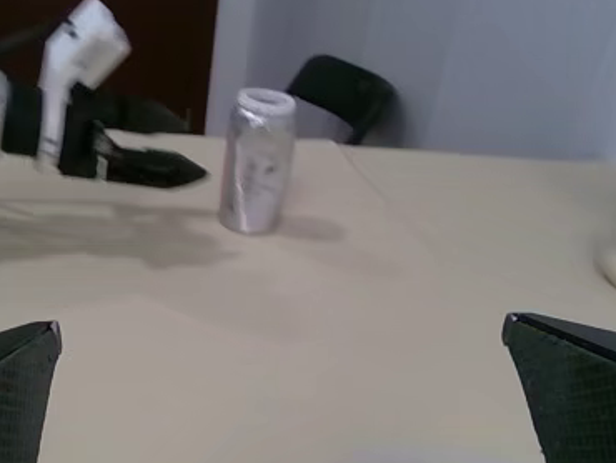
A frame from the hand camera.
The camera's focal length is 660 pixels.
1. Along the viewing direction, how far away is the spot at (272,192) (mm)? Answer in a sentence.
The depth is 526 millimetres.
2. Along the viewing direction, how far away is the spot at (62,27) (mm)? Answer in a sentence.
The depth is 419 millimetres.
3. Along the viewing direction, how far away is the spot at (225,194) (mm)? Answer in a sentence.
The depth is 531 millimetres.
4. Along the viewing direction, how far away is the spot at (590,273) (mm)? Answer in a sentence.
The depth is 578 millimetres.
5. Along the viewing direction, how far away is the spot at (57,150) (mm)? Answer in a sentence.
The depth is 414 millimetres.
